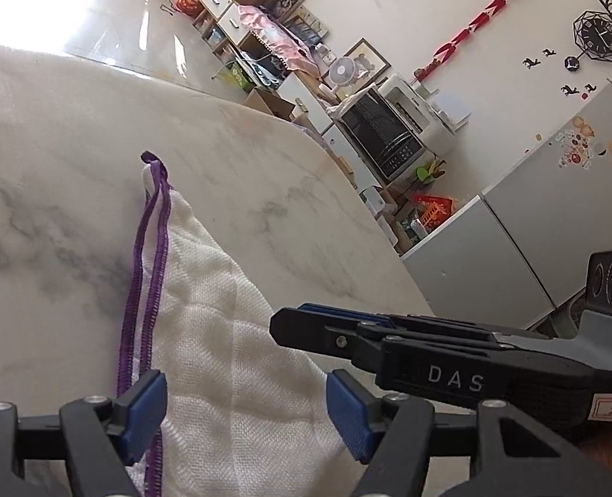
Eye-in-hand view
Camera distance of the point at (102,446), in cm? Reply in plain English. The camera is separated from the point at (102,446) by 7.1 cm.
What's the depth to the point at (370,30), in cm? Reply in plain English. The distance between the lens and the point at (370,30) is 252.9 cm.
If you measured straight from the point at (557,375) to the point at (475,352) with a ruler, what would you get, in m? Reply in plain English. The real-world distance between the point at (557,375) and the point at (475,352) is approximately 0.033 m.
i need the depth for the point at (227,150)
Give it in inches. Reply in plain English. The estimated depth of the point at (227,150) from the camera is 14.2 in.
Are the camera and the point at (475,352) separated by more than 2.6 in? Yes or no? yes
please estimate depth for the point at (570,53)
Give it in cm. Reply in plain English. From the viewpoint of this photo, the point at (570,53) is 184.2 cm away.
